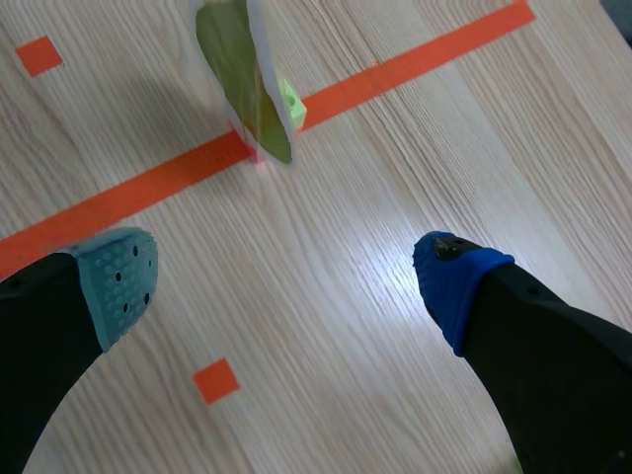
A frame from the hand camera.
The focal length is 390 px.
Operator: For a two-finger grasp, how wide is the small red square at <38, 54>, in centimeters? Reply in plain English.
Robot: Measured across, the small red square at <38, 54> comes to 2.0 centimeters.
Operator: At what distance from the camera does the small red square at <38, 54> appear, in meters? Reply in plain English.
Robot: The estimated depth of the small red square at <38, 54> from the camera is 0.232 meters.
